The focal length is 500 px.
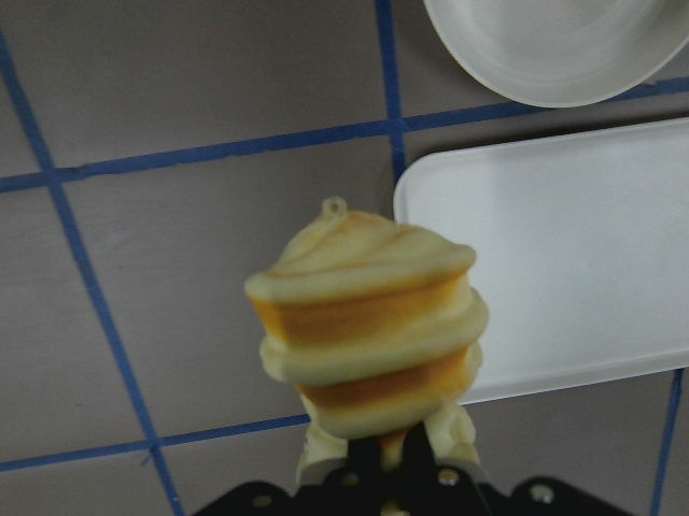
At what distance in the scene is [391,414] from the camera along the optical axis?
0.124 metres

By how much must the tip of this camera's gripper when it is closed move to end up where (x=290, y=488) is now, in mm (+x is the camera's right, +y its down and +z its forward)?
(-65, 160, 312)

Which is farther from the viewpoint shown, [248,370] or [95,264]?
[248,370]

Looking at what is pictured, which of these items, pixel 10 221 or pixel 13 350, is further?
pixel 13 350

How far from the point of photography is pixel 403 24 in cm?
32.2

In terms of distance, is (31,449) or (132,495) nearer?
(31,449)

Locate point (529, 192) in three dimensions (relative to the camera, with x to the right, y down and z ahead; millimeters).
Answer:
(136, -49, 374)

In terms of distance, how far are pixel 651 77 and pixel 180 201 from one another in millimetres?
343

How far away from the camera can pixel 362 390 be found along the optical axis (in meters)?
0.122

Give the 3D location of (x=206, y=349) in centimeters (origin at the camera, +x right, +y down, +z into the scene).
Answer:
(-11.4, 7.4, 40.5)

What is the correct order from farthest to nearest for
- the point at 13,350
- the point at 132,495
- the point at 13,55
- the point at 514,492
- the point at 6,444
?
1. the point at 132,495
2. the point at 6,444
3. the point at 13,350
4. the point at 13,55
5. the point at 514,492

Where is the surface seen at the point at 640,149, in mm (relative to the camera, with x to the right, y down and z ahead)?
(216, -80, 368)

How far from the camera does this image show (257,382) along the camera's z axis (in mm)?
422

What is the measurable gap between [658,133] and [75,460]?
0.543 m

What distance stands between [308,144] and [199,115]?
7.4 centimetres

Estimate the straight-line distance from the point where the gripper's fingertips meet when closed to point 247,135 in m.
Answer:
0.243

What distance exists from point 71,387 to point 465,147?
0.364 m

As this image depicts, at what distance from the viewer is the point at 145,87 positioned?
32.3cm

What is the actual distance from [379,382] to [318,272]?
1.22 inches

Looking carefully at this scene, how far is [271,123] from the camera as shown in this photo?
0.339 m

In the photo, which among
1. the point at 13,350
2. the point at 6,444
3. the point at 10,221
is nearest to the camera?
the point at 10,221

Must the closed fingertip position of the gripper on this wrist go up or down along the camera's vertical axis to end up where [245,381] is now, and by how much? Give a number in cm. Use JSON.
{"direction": "down", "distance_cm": 4.6}

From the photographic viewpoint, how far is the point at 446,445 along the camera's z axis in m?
0.131

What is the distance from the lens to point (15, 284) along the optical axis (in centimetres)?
36.9

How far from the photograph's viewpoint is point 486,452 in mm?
476

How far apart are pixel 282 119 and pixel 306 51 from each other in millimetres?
46

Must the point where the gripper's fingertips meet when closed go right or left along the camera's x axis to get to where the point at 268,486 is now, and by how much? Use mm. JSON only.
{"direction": "left", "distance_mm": 29}
